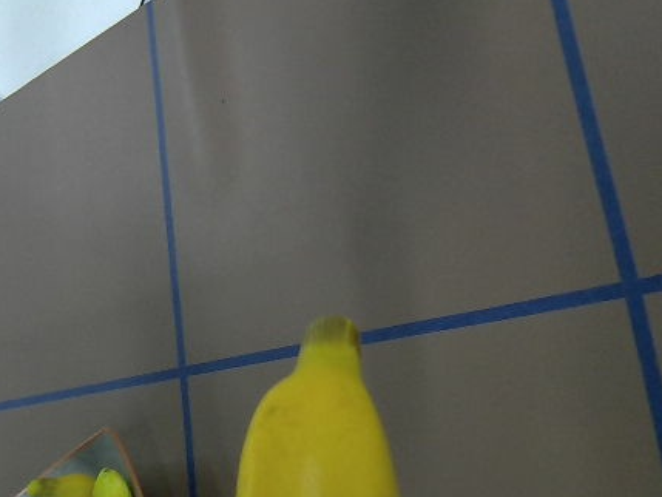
Prompt: How much distance separates the camera from the spot at [593, 343]? A rough figure will do.
Response: 462 mm

Prompt: Find out if the spot at [520, 76] is farther than 730 mm from the camera
(Y/N)
Response: N

Prompt: If I'm looking through this camera, how far away is the spot at [525, 397]? A rough figure will do.
Response: 482 mm

Prompt: Where along the depth axis is the spot at [320, 118], counting from the camera? A rough figure will do.
Response: 610 mm

Prompt: what is distance of the spot at [425, 28] to the camera
A rough figure will do.
Response: 560 mm

Prompt: What's the distance from my viewpoint to the spot at [246, 361]? A rough figure will do.
Response: 626 mm

Prompt: Is the spot at [331, 114] in excess of 810 mm from the lens? (Y/N)
Response: N

